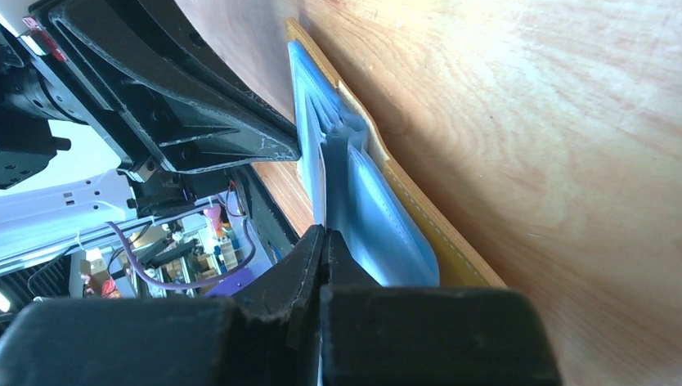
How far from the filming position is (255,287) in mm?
85

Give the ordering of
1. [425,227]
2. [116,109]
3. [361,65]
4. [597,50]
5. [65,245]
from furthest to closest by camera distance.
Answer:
[65,245], [116,109], [361,65], [425,227], [597,50]

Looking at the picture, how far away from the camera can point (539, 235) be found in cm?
8.9

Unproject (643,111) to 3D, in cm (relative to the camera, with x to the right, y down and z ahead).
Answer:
(5.3, -1.4, 6.1)

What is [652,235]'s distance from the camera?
66mm

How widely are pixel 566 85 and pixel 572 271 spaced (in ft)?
0.142

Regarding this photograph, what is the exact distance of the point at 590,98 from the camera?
0.068 metres

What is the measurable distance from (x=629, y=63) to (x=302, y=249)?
0.307 feet

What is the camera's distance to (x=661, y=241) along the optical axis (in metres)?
0.065

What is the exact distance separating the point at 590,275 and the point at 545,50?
51 millimetres

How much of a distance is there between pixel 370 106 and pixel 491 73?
0.060 meters

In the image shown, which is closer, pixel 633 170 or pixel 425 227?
pixel 633 170

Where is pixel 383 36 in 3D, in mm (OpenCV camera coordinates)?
(15, -53, 119)

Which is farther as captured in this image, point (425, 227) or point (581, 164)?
point (425, 227)

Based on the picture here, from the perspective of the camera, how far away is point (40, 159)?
0.252 metres

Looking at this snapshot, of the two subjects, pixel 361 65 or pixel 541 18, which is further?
pixel 361 65

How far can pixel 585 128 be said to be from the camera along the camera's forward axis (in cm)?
7.1

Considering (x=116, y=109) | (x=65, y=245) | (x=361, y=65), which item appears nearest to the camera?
(x=361, y=65)

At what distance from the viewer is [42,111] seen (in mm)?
222

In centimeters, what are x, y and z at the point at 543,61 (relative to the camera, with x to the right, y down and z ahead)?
(4.3, -2.8, 7.4)

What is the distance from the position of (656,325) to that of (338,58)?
0.439 feet

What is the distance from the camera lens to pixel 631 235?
0.227ft

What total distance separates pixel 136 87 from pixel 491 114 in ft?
0.569
